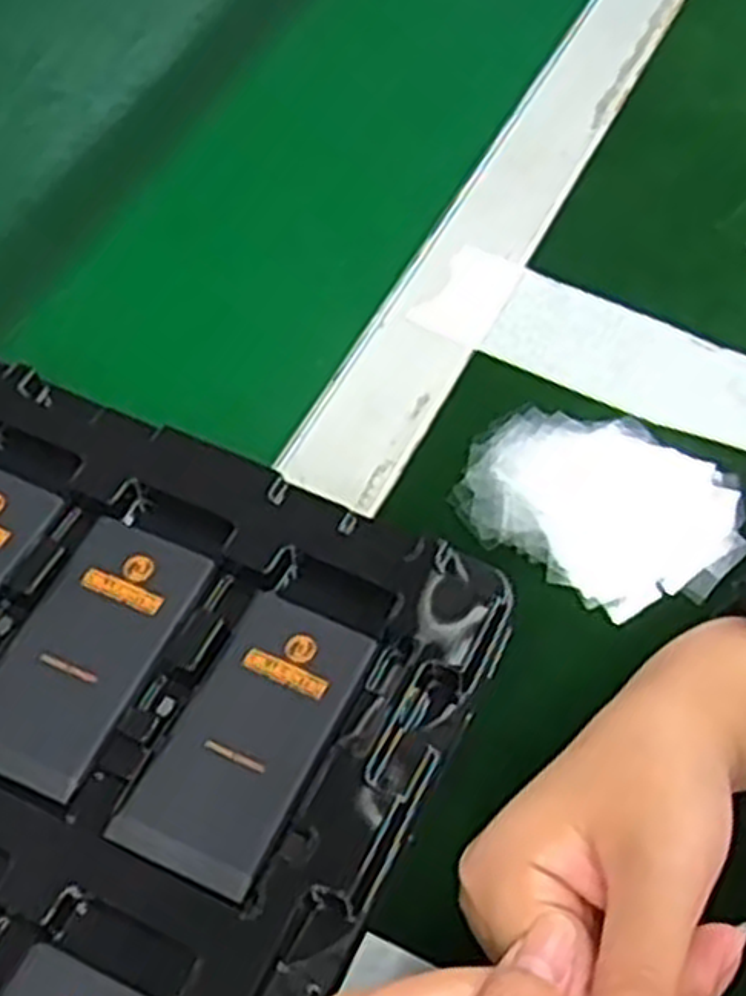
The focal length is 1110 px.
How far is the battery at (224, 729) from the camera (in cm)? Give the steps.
Edge pixels: (309, 610), (171, 871)
True size: about 8.9 cm
Size in the image = sqrt((309 - 171)^2 + (871 - 610)^2) = 295 px
Depth = focal length * true size / size in the image = 1110 * 8.9 / 295 = 33.5 cm
